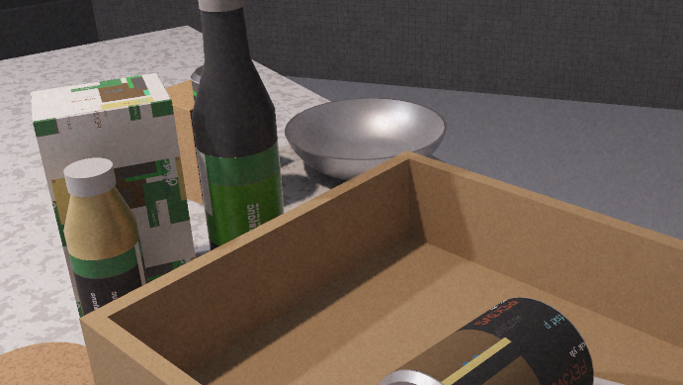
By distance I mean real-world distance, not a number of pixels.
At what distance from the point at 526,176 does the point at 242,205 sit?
6.271ft

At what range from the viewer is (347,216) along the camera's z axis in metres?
0.590

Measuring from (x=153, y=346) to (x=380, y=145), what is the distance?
40.3 cm

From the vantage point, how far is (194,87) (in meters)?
0.656

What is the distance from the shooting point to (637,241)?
0.509m

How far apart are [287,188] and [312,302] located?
0.651 ft

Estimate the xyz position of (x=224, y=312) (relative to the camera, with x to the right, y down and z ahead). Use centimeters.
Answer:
(-7.8, 8.0, 52.2)

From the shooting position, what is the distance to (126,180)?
1.778 ft

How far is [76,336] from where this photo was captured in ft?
1.839

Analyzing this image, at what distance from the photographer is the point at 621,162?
2.422 metres

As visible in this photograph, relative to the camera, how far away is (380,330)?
0.546 metres

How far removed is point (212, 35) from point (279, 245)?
0.494 ft

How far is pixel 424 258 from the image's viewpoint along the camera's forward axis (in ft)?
2.055

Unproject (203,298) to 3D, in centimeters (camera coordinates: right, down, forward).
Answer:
(-9.0, 6.8, 50.4)

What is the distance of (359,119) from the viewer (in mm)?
843

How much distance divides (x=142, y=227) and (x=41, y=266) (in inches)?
5.57

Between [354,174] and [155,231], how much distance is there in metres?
0.219

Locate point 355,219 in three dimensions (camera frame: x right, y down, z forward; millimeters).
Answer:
(11, 21, 598)
